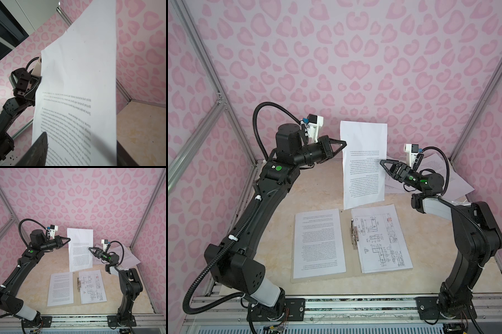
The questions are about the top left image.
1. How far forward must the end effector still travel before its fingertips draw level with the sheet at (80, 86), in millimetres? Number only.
35
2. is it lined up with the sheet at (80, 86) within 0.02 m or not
no
